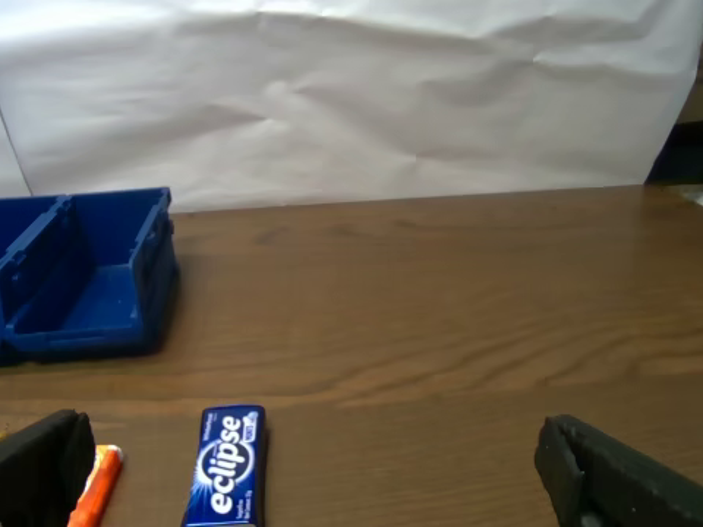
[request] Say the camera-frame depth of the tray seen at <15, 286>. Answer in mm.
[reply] 332
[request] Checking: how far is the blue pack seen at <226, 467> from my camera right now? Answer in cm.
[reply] 25.7
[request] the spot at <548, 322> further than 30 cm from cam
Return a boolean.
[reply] True
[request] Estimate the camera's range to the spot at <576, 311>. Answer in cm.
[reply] 42.5
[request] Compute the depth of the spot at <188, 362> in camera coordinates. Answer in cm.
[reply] 36.0
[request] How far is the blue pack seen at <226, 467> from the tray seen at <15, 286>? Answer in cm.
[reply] 21.4
